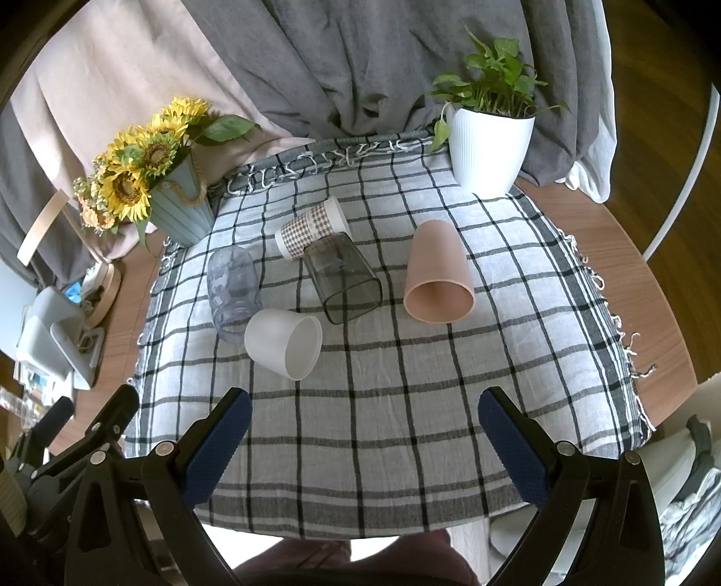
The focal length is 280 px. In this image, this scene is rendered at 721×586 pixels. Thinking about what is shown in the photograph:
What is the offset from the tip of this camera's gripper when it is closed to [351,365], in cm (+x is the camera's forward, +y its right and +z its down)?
(16.9, -1.5, 2.3)

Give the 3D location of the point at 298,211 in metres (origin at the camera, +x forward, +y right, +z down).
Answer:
(0.449, -0.113, -0.169)

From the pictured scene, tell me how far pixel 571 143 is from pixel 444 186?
0.261 metres

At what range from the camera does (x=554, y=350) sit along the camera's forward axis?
0.264m

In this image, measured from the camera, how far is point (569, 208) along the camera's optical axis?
380 mm

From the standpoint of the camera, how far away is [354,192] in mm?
452

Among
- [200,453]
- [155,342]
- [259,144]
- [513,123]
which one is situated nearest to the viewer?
[200,453]

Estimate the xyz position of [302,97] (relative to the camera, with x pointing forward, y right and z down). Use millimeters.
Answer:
(379, -110, -378)

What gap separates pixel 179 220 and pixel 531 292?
571 millimetres

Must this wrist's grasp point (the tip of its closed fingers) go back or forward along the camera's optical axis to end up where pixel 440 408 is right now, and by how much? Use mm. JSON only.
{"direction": "forward", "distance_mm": 130}

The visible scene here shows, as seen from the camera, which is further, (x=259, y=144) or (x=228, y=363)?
(x=259, y=144)

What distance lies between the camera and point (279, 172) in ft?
1.656

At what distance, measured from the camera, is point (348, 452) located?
25.0 centimetres

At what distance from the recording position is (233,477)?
246mm

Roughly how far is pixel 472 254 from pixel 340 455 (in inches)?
11.61

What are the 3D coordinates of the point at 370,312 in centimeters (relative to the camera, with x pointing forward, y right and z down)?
(32.7, 0.7, 0.3)

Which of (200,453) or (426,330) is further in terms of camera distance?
(426,330)

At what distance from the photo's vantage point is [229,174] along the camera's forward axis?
0.496 meters

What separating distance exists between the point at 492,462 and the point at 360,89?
1.918 ft

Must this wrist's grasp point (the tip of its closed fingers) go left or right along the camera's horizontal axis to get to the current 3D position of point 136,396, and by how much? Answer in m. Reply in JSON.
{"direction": "left", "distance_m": 0.147}

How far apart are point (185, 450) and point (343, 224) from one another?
0.312 meters

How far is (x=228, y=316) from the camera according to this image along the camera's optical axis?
34.0 centimetres

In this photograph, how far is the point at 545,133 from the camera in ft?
1.137

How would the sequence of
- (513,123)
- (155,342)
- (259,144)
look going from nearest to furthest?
(513,123) → (155,342) → (259,144)

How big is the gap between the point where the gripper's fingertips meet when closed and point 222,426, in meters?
0.070

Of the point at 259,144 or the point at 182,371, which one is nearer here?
the point at 182,371

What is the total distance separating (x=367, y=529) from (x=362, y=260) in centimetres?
28.3
